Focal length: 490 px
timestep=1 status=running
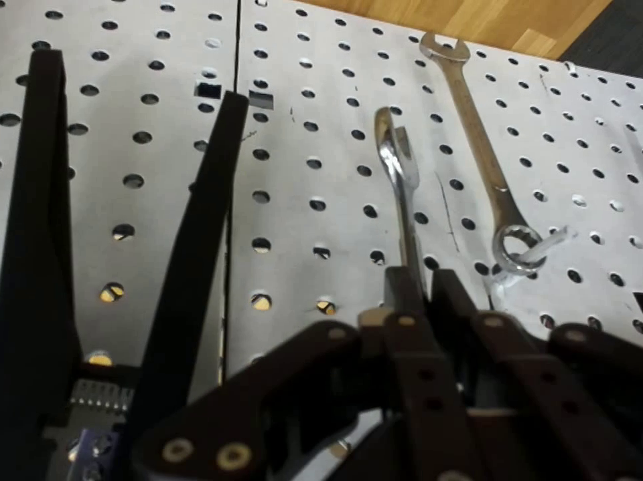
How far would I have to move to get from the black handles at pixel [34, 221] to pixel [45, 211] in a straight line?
0.004 m
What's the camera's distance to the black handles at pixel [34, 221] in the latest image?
0.154 m
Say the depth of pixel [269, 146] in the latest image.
0.226 m
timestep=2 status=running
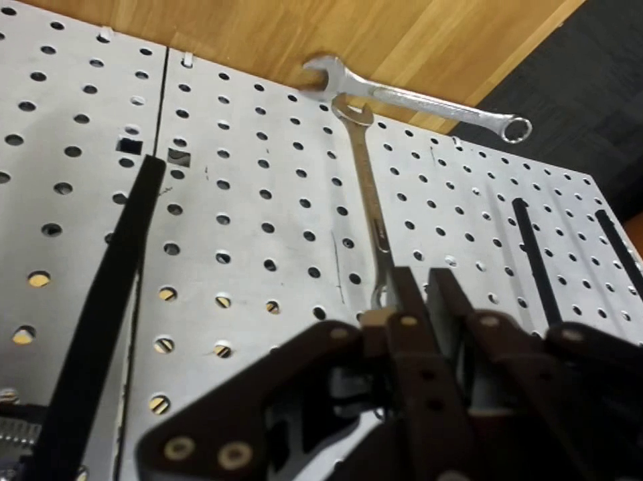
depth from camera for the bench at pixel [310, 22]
0.347 m
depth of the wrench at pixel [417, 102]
0.405 m
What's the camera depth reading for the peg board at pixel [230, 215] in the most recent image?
0.288 m
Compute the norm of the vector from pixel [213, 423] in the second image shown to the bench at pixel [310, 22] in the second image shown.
0.319 m
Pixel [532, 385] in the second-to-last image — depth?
0.093 m
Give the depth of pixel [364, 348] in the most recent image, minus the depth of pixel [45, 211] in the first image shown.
-0.034 m
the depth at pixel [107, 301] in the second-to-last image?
0.165 m
